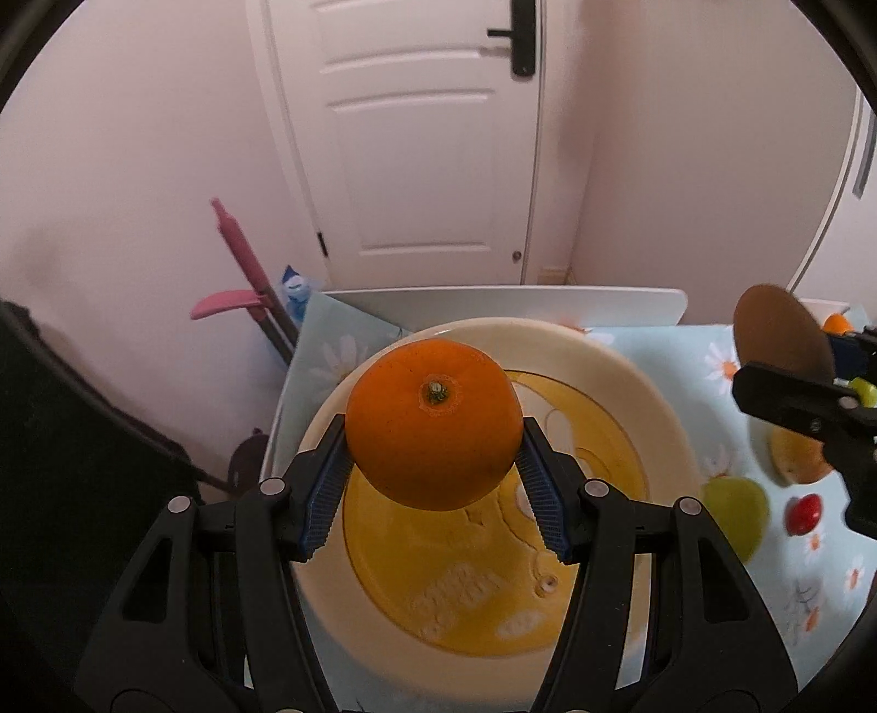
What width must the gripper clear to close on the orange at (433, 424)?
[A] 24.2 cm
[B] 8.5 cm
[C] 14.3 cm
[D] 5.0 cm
D
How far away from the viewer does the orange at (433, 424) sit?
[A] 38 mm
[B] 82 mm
B
